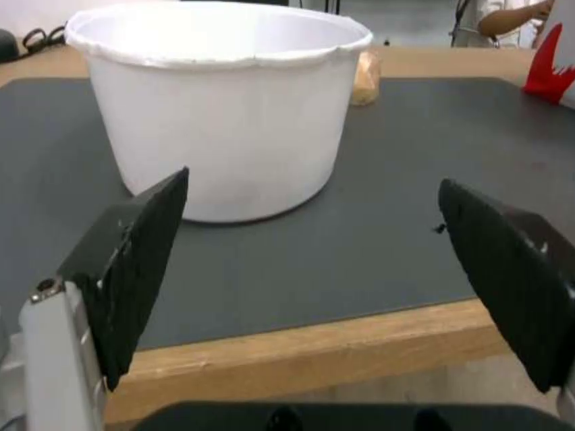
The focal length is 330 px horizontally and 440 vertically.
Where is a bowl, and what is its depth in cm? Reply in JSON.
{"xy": [219, 100], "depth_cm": 19.3}
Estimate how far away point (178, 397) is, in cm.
15.8
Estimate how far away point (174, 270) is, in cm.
20.2
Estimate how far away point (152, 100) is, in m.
0.193
